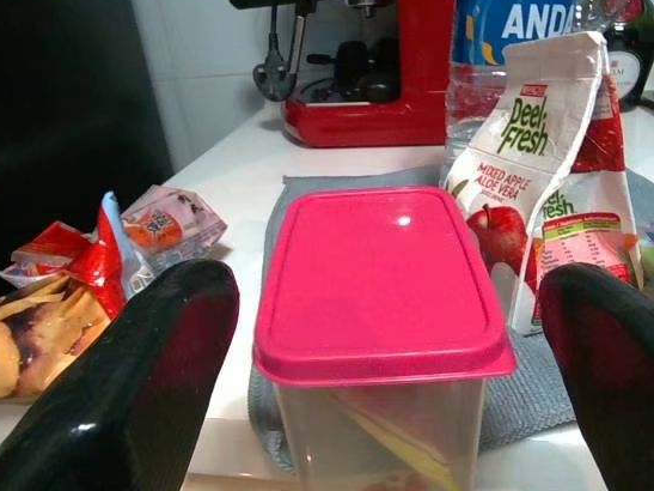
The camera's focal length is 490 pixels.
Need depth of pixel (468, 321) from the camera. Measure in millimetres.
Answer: Pixel (468, 321) sits about 124mm away.
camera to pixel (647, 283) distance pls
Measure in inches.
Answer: Close to 7.8in.
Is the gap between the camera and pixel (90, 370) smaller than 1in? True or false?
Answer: false
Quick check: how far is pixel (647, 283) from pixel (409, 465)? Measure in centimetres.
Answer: ~13.1cm
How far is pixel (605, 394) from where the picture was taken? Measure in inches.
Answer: Looks like 3.0in.
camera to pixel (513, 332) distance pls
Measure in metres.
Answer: The camera is 0.204m from pixel (513, 332).
